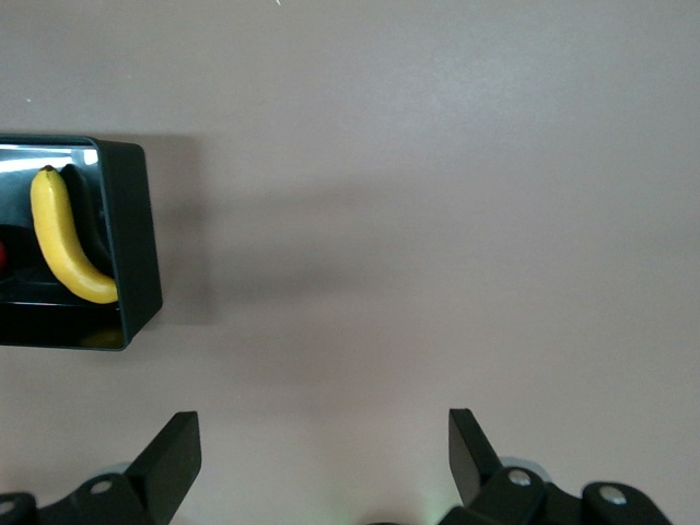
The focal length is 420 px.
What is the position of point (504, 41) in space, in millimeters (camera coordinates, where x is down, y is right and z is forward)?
(-242, 165, 456)

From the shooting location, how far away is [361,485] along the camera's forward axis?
645 mm

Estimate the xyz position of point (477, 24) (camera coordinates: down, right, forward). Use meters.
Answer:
(-0.259, 0.135, 0.453)

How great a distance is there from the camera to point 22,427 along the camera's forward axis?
66.4cm

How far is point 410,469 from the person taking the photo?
0.630 m

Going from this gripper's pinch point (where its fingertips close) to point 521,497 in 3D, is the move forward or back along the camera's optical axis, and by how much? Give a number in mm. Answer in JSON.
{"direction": "back", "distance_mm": 68}

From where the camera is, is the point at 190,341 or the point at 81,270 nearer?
the point at 81,270

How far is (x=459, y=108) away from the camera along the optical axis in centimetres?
47.9

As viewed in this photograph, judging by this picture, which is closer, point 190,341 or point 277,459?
point 190,341

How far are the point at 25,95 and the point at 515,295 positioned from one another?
2.157ft

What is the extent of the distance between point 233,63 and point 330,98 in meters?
0.119

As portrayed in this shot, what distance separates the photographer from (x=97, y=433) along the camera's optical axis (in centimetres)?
65.7

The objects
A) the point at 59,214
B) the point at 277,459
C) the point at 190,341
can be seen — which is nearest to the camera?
the point at 59,214

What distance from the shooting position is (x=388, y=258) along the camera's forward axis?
0.537 meters

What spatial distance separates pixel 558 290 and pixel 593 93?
232mm

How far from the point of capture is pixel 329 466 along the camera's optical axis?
2.101 ft

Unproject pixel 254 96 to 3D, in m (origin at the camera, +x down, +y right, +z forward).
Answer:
(-0.196, -0.115, 0.493)

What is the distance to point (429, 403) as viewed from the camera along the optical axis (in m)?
0.593

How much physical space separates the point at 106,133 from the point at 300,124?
0.244 metres

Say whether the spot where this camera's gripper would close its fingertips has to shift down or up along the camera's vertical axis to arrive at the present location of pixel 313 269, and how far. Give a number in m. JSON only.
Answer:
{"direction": "up", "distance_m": 0.053}

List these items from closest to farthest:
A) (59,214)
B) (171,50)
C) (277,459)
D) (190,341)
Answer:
(171,50) → (59,214) → (190,341) → (277,459)

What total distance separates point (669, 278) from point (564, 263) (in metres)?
0.129

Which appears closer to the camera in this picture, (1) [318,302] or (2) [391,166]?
(2) [391,166]

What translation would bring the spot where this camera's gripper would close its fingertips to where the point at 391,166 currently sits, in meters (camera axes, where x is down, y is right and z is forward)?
(-0.176, 0.056, 0.340)

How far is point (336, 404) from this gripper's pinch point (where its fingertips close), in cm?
46.4

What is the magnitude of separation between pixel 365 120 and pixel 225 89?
168 mm

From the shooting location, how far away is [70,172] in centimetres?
53.8
